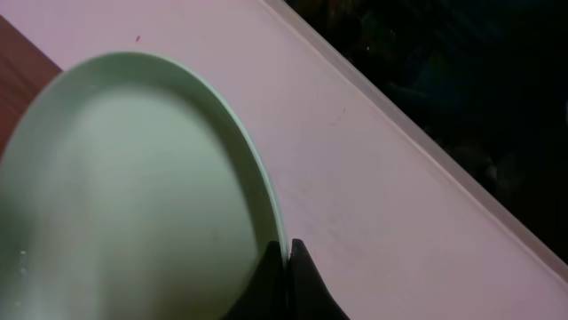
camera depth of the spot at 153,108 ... 5.7 inches
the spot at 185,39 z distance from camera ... 19.4 inches
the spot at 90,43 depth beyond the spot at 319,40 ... 2.8 inches
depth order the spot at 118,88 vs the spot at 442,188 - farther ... the spot at 442,188
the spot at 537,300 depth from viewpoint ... 19.5 inches
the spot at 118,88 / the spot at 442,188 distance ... 19.3 inches
